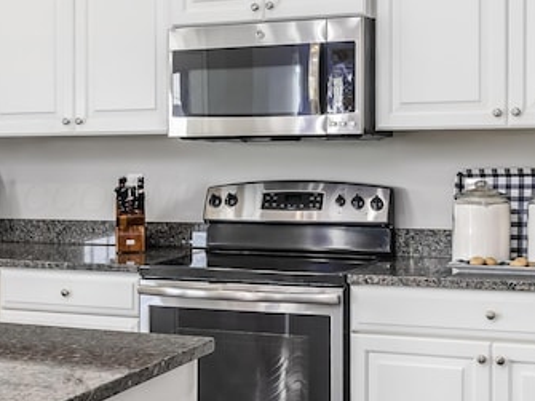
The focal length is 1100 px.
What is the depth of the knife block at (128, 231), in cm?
391.0
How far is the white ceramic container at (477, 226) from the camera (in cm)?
337.1
